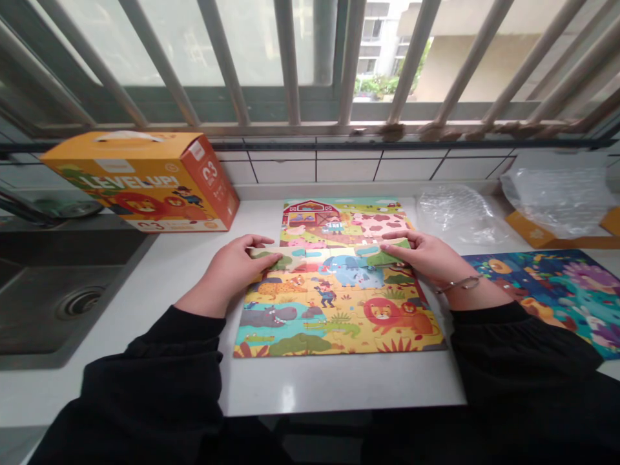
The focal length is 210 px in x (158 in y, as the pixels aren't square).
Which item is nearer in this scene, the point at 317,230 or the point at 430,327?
the point at 430,327

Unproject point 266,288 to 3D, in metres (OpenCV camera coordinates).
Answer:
(-0.078, 0.132, 0.370)

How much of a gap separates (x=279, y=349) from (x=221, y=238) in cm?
30.5

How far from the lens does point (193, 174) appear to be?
1.103 feet

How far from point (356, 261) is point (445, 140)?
15.45 inches

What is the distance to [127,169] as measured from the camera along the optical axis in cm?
31.7

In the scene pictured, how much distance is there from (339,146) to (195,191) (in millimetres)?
312

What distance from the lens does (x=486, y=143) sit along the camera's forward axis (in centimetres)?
44.0

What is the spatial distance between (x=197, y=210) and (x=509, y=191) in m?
0.653

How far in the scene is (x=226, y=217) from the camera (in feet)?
1.541

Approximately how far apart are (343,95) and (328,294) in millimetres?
474

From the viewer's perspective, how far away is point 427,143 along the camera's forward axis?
43.9 cm

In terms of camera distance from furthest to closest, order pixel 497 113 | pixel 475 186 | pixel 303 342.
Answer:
pixel 475 186 → pixel 497 113 → pixel 303 342

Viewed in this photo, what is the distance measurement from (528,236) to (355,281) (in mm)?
405

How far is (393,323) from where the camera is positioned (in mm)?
318

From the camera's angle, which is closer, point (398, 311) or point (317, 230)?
point (398, 311)

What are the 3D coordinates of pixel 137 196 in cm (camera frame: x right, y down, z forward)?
(-29.8, -8.2, 36.9)

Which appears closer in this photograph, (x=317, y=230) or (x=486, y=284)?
(x=486, y=284)

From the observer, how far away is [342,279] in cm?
37.8

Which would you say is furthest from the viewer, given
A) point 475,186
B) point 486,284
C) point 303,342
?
point 475,186

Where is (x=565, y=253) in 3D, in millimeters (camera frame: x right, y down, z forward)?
(528, 58, 408)

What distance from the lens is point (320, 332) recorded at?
314mm

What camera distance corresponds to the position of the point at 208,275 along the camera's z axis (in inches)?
11.77
